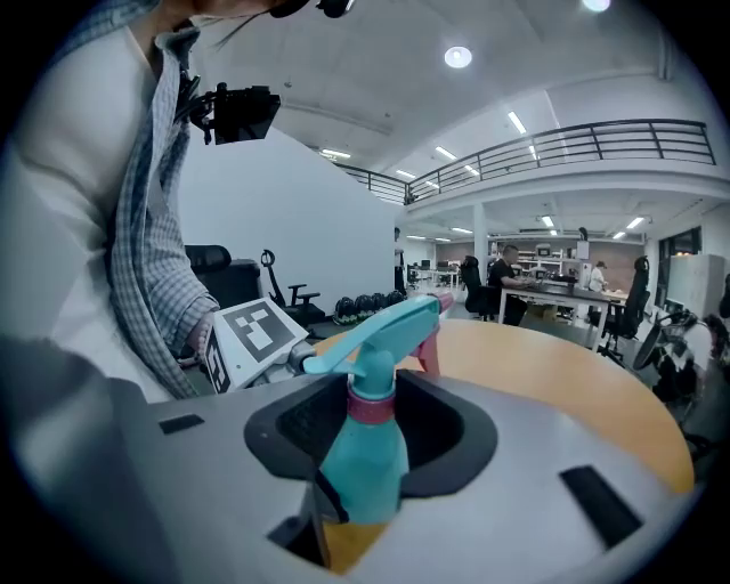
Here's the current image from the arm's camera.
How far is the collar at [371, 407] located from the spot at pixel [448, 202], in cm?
about 448.7 cm

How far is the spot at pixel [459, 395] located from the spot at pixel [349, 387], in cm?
about 6.1 cm

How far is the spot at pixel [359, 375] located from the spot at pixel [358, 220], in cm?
about 287.5 cm

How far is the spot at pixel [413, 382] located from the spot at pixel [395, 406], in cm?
about 2.8 cm

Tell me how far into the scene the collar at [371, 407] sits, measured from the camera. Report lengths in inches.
about 3.6 in

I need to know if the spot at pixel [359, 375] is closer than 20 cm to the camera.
yep

